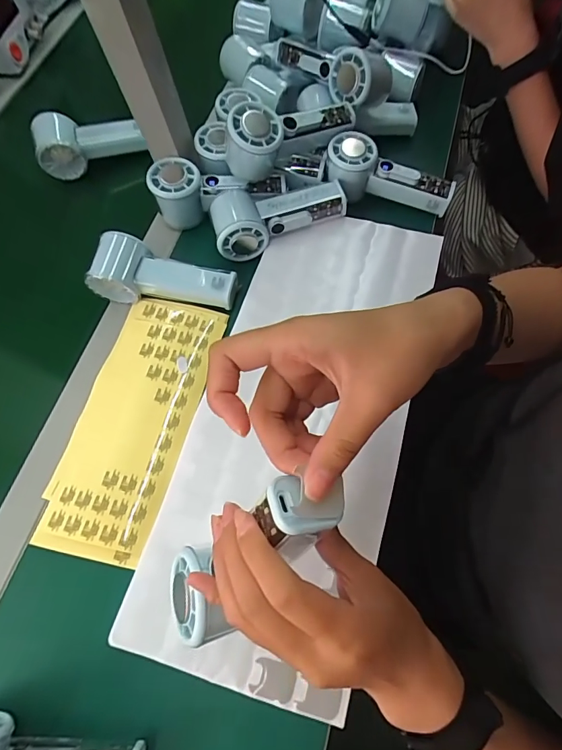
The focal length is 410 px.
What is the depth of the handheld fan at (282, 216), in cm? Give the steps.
Edge pixels: (214, 231), (346, 200)
Real size ~ 15.5 cm
Size in pixels = sqrt((346 - 214)**2 + (231 - 200)**2) = 136 px
Distance from the camera = focal length * real size / size in pixels = 410 * 15.5 / 136 = 46.7 cm
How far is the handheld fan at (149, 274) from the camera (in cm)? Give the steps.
Edge pixels: (93, 258), (231, 307)
Real size ~ 16.3 cm
Size in pixels = sqrt((231 - 93)**2 + (307 - 258)**2) = 146 px
Distance from the camera = focal length * real size / size in pixels = 410 * 16.3 / 146 = 45.8 cm
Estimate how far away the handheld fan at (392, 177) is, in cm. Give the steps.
Edge pixels: (326, 151), (443, 215)
Real size ~ 16.1 cm
Size in pixels = sqrt((443 - 326)**2 + (215 - 151)**2) = 133 px
Distance from the camera = focal length * real size / size in pixels = 410 * 16.1 / 133 = 49.6 cm
